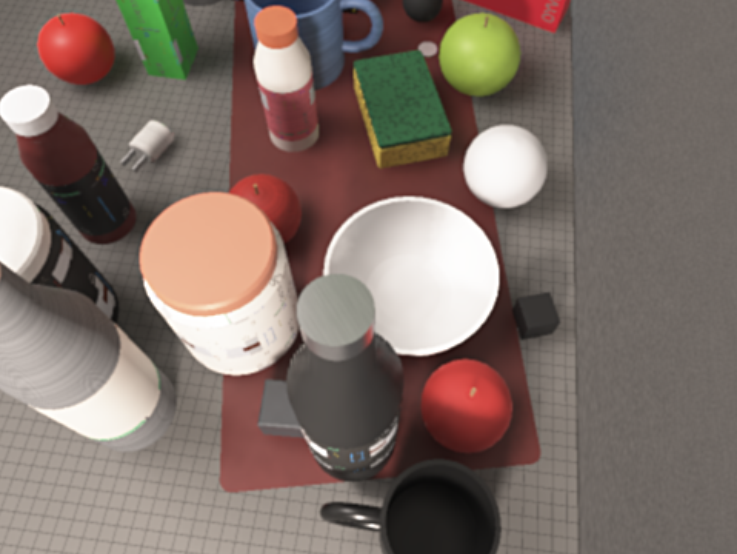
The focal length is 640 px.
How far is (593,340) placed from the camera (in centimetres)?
133.1

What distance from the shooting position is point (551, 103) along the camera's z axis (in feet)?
1.917

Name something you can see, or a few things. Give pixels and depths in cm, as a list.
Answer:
- bowl (419, 271): 50.5 cm
- block (536, 316): 46.5 cm
- mug (431, 525): 42.5 cm
- bottle (285, 80): 48.2 cm

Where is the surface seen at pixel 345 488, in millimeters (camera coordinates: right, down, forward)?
(-15, 143, 440)

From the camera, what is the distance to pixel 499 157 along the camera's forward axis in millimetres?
481

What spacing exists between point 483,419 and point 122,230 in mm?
319

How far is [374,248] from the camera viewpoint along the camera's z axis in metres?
0.504

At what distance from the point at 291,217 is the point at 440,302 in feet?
0.431

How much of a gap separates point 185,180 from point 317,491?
0.280m

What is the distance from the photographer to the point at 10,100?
15.95 inches

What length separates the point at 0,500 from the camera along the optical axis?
1.442 feet

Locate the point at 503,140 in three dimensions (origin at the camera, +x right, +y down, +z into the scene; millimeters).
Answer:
(104, -105, 484)

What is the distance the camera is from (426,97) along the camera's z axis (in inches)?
21.40

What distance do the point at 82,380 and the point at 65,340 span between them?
0.090ft

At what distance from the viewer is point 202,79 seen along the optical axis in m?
0.599
